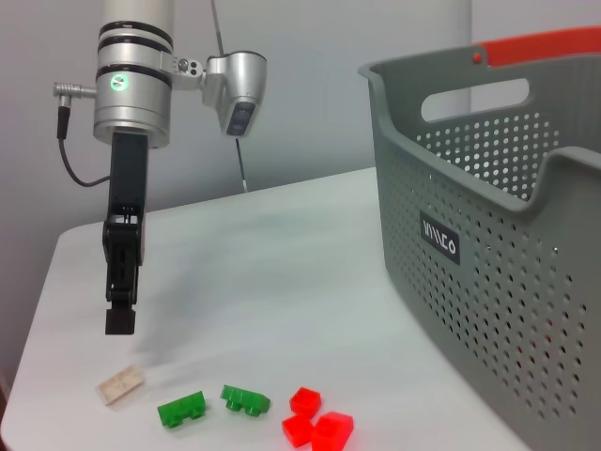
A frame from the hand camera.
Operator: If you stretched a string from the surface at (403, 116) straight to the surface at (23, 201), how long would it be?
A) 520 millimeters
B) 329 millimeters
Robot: A)
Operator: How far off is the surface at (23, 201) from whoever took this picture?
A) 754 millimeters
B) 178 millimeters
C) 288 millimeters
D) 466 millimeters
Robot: A)
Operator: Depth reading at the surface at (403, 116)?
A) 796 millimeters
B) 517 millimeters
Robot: B)
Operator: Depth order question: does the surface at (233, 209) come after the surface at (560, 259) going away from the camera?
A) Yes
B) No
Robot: A)
